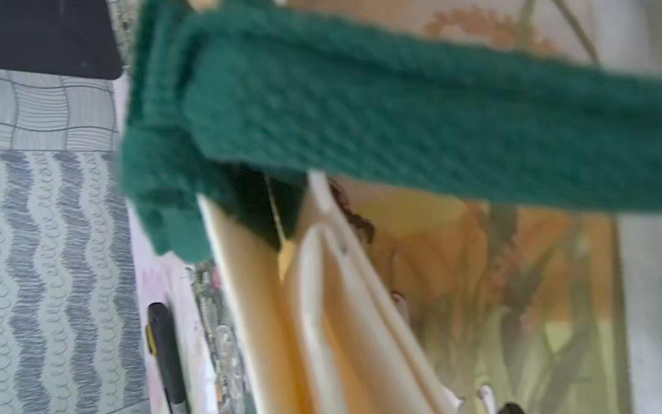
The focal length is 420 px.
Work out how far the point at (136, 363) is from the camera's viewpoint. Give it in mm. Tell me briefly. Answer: Seen from the camera, the point at (136, 363) lies at a depth of 684mm.
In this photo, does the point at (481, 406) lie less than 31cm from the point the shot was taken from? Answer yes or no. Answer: yes
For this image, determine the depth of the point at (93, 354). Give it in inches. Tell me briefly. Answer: Looking through the camera, the point at (93, 354) is about 25.8in away.
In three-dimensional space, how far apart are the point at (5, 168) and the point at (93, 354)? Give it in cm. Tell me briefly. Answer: Between the point at (5, 168) and the point at (93, 354), the distance is 25.8cm.
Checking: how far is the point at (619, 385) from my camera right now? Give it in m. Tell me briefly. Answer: Seen from the camera, the point at (619, 385) lies at a depth of 0.111m.
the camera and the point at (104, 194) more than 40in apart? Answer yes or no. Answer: no
